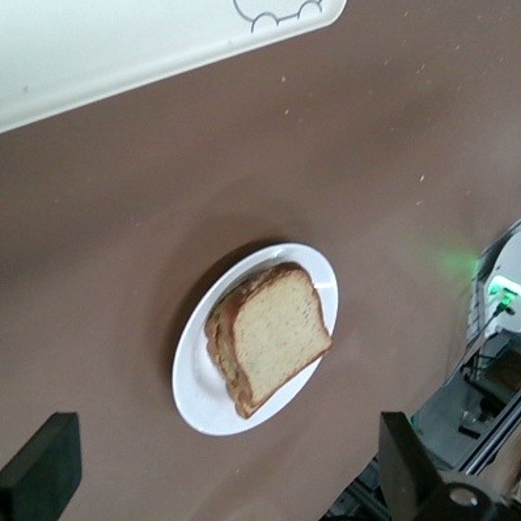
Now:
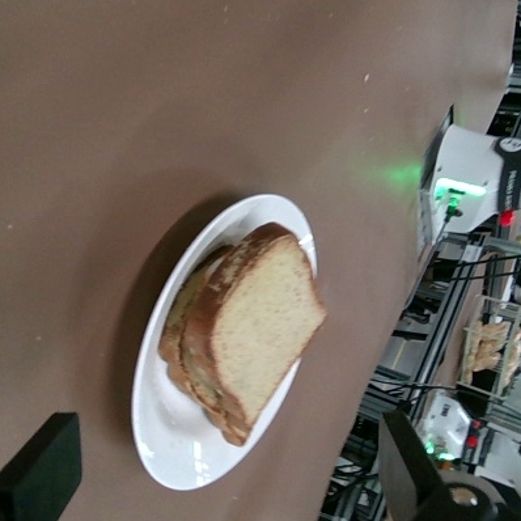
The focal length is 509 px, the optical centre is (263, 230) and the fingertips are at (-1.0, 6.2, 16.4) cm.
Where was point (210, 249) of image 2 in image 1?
[253, 270]
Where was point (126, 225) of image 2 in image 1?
[201, 241]
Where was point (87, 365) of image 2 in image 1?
[157, 320]
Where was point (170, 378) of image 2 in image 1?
[208, 352]
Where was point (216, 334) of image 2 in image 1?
[238, 321]
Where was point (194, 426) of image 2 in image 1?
[216, 392]
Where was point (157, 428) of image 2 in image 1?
[189, 378]
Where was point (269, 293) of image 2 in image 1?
[281, 307]
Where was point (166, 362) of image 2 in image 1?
[207, 338]
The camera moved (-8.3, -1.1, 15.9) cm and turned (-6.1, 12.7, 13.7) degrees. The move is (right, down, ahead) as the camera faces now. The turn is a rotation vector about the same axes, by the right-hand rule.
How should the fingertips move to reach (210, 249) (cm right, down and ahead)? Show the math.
In image 1: (253, 270)
Lens distortion: small
With the camera's turn undone = (253, 270) rotated by (6.1, -12.7, -13.7) degrees = (143, 231)
Disparity in x = 143 − 210 = -67 px
Pixels from centre = 143 − 263 = -120 px
Depth = (focal length × move right − pixels from centre × move ahead) ÷ disparity = (509 × (-8.3) − (-120) × 15.9) ÷ (-67) = (-4224.7 − (-1908)) ÷ (-67) = -2316.7 ÷ (-67) = 34.6 cm
Right of the camera = (x − centre x) × depth ÷ focal length = (210 − 263) × 34.6 ÷ 509 = -3.6 cm
Down from the camera = (y − centre y) × depth ÷ focal length = (249 − 230) × 34.6 ÷ 509 = 1.3 cm
From the fingertips = (right, down, depth) − fingertips = (-3.6, 1.3, 34.6) − (-1.0, 6.2, 16.4) = (-2.6, -4.9, 18.2) cm
Between the fingers? no
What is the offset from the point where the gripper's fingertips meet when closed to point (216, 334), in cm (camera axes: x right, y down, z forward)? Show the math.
In image 1: (238, 321)
Lens distortion: small
With the camera's turn undone = (238, 321) rotated by (6.1, -12.7, -13.7) degrees = (141, 285)
Disparity in x = 141 − 216 = -75 px
Pixels from centre = 141 − 263 = -122 px
Depth = (focal length × move right − pixels from centre × move ahead) ÷ disparity = (509 × (-8.3) − (-122) × 15.9) ÷ (-75) = (-4224.7 − (-1939.8)) ÷ (-75) = -2284.9 ÷ (-75) = 30.5 cm
Right of the camera = (x − centre x) × depth ÷ focal length = (216 − 263) × 30.5 ÷ 509 = -2.8 cm
Down from the camera = (y − centre y) × depth ÷ focal length = (334 − 230) × 30.5 ÷ 509 = 6.2 cm
From the fingertips = (right, down, depth) − fingertips = (-2.8, 6.2, 30.5) − (-1.0, 6.2, 16.4) = (-1.8, 0.0, 14.1) cm
Between the fingers? no
